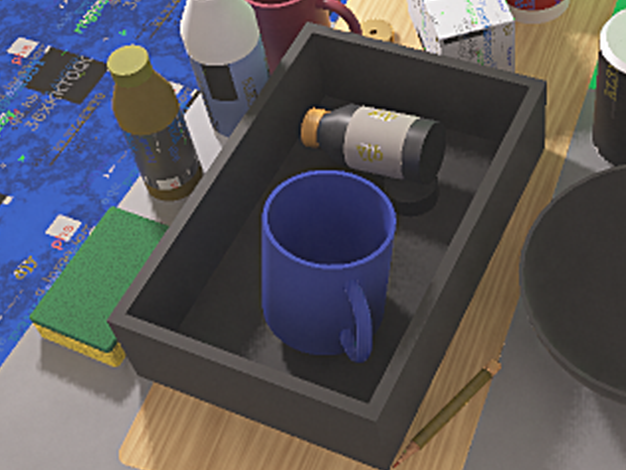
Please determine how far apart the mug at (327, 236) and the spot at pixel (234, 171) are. About 89 mm
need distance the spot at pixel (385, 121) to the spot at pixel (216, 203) About 138 mm
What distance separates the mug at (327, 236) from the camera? About 804 mm
